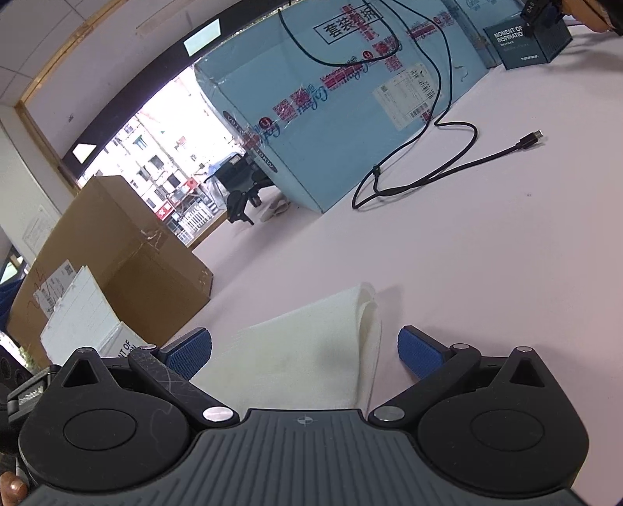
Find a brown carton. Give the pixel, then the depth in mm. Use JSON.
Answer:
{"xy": [129, 257], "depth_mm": 386}

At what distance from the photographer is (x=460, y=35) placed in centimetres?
36.6

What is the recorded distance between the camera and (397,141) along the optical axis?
39.5 centimetres

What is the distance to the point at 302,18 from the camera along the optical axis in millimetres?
308

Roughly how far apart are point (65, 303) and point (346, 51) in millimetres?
556

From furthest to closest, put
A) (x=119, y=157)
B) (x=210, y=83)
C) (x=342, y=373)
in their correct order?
(x=119, y=157) > (x=210, y=83) > (x=342, y=373)

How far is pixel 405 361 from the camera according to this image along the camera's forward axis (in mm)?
119

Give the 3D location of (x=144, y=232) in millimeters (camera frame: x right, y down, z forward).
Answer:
(-243, -42, 395)

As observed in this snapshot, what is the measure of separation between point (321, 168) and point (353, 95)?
0.121m

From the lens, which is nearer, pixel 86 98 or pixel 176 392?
pixel 176 392

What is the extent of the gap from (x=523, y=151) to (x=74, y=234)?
0.582 metres

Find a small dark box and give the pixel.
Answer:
(526, 43)

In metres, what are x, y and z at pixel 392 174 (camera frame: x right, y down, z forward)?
(0.111, -0.109, 0.344)

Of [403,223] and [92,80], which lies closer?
[403,223]

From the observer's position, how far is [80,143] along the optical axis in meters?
2.691

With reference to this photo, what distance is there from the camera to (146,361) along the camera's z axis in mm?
77

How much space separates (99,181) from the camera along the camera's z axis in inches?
13.70

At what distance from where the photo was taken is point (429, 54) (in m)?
0.367

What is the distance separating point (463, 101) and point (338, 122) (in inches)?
8.98
